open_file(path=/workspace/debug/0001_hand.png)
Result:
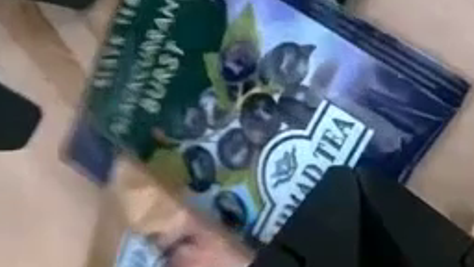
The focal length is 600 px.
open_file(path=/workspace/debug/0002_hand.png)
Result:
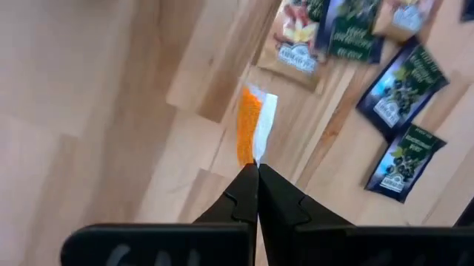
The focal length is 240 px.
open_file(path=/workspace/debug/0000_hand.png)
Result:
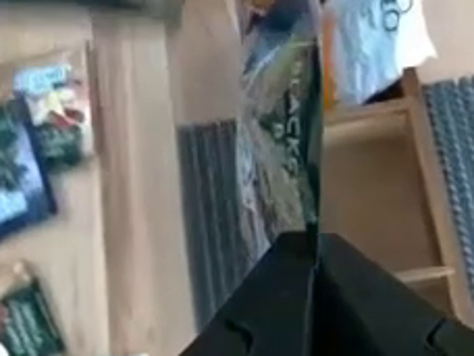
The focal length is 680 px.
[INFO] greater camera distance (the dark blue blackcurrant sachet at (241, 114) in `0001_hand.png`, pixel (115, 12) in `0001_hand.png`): pixel (115, 12) in `0001_hand.png`
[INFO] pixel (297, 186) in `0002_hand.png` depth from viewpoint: 0.221 meters
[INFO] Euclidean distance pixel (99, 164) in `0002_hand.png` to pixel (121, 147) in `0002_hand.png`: 0.021 meters
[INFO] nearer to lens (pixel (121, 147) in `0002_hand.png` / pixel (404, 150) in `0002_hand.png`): pixel (121, 147) in `0002_hand.png`
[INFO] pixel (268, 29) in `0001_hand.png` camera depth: 0.121 meters
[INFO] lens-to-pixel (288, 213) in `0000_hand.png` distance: 0.110 meters
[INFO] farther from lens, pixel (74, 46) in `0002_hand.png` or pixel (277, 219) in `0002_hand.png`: pixel (74, 46) in `0002_hand.png`
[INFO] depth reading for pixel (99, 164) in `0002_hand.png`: 0.177 meters
